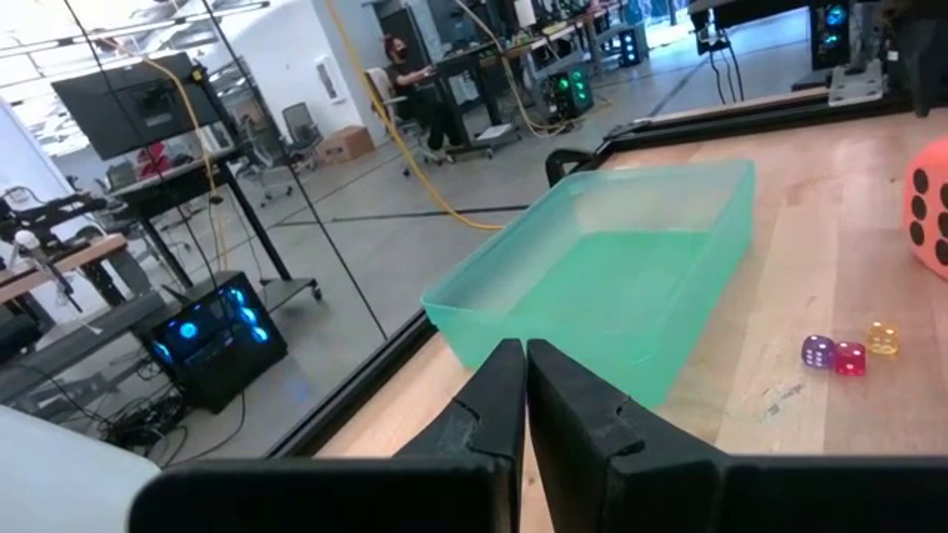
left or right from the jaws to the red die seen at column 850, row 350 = right
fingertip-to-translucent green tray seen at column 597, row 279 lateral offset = 97 mm right
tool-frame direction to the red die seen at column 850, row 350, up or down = down
